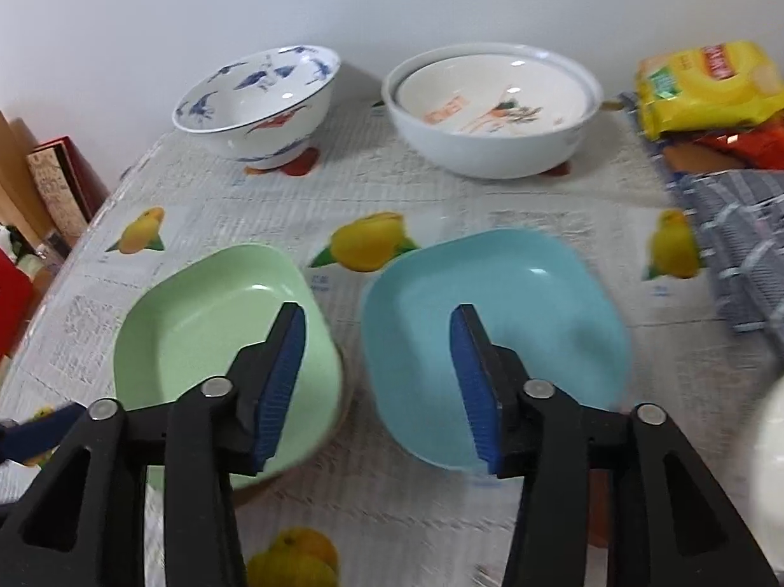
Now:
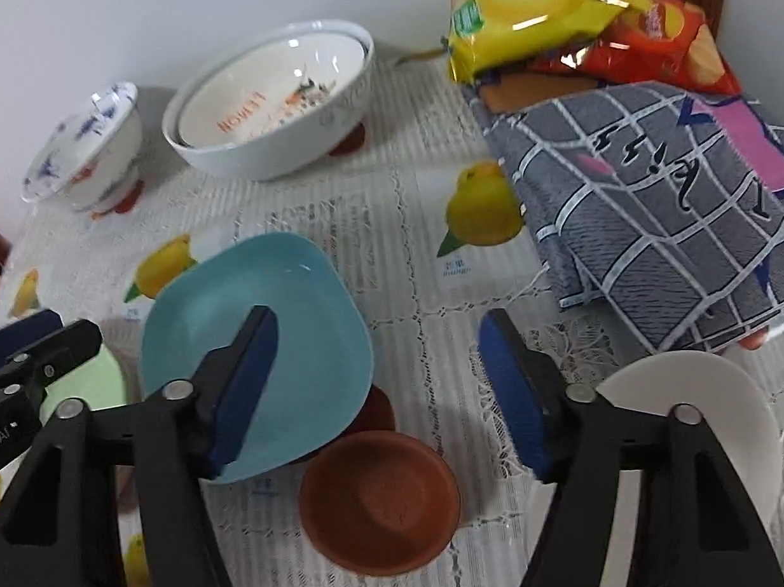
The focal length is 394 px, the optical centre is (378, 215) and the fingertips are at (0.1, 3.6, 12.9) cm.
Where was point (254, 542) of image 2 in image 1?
[468, 537]
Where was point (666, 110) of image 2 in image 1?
out of view
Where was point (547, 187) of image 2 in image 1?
[741, 237]
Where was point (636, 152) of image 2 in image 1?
out of view
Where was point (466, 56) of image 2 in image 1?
[660, 117]
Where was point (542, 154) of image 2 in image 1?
[735, 211]
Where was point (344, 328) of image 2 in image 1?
[609, 333]
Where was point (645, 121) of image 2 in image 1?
out of view
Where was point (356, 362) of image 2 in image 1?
[618, 365]
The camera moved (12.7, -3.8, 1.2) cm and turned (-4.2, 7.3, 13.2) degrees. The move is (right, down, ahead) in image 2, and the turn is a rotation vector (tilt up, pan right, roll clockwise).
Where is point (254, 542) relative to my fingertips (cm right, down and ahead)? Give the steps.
Match in image 1: (468, 537)
Lens distortion: too large to triangulate
Estimated depth ≈ 14.9 cm
Right of the camera ≈ -6.7 cm
Down from the camera ≈ 17.8 cm
From the fingertips = (right, down, depth) - fingertips = (-6.7, 17.8, 14.9) - (0.1, 3.6, 12.9) = (-6.8, 14.2, 2.0) cm
Between the fingers? no
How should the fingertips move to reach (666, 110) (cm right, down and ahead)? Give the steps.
Match in image 1: out of view, so can't triangulate
Estimated depth ≈ 20.9 cm
Right of the camera ≈ 19.7 cm
Down from the camera ≈ -7.1 cm
From the fingertips = (right, down, depth) - fingertips = (19.7, -7.1, 20.9) - (0.1, 3.6, 12.9) = (19.6, -10.7, 8.0) cm
Between the fingers? no
